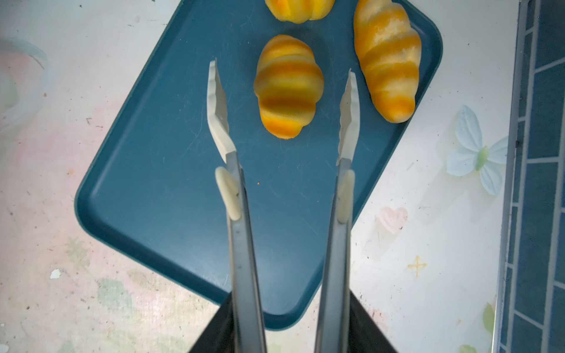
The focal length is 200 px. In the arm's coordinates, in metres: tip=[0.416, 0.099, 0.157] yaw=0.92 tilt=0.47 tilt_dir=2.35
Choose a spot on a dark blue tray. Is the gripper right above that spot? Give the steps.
Dark blue tray: pixel (150, 206)
Spot straight below the gripper: (276, 230)
Error right in the picture ≈ -0.138 m
Error up in the picture ≈ 0.027 m
Picture right, in the arm's axes = (cos(yaw), sin(yaw)) = (cos(0.92), sin(0.92)) = (0.606, 0.796)
Picture up, in the arm's axes = (-sin(yaw), cos(yaw)) = (-0.796, 0.606)
Move = error right · picture right + error up · picture up = -0.138 · (0.606, 0.796) + 0.027 · (-0.796, 0.606) = (-0.105, -0.093) m
New position = tip + move = (0.416, 0.099) + (-0.105, -0.093) = (0.311, 0.006) m
Distance to move = √((-0.105)² + (-0.093)²) = 0.140 m
Lined up (within 0.02 m)? 0.140 ≥ 0.02, so no
